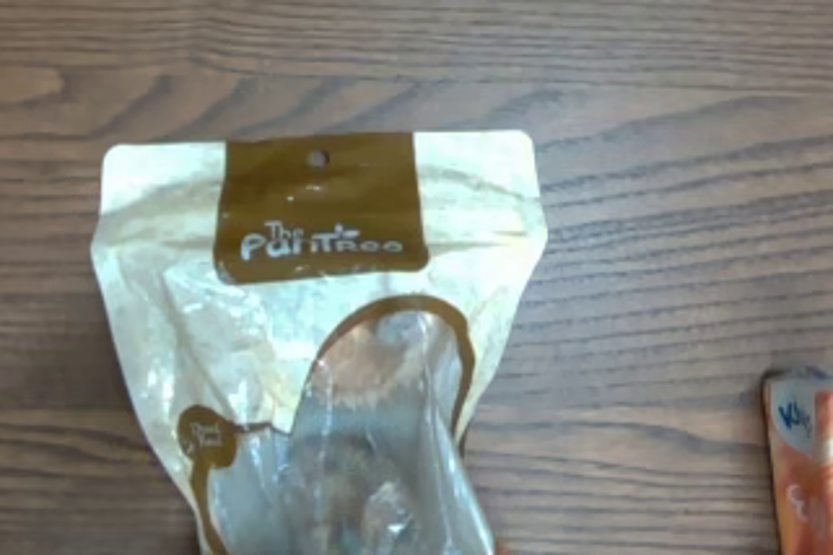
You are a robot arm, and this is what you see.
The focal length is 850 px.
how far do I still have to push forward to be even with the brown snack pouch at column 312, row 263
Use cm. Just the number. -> 16.5
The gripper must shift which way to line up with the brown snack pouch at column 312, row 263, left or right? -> left
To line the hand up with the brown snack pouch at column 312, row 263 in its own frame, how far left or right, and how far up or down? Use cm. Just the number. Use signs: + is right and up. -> [-2.8, -7.0]
